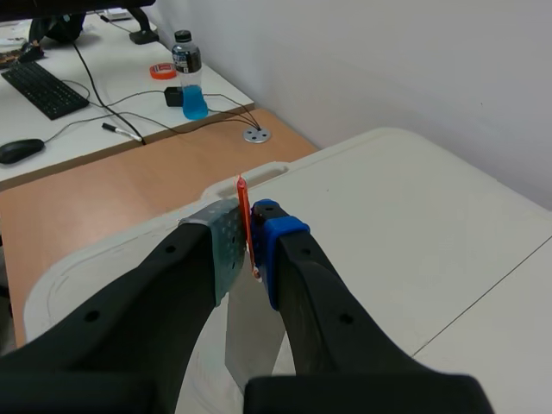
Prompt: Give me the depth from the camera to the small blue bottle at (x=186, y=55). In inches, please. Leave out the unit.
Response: 32.3

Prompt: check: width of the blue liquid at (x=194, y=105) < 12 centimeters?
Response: Yep

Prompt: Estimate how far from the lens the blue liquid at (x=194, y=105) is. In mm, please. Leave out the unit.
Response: 936

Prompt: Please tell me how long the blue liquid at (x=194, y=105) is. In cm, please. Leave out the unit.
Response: 9.0

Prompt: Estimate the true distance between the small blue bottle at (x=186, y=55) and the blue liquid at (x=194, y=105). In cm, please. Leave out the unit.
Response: 14.6

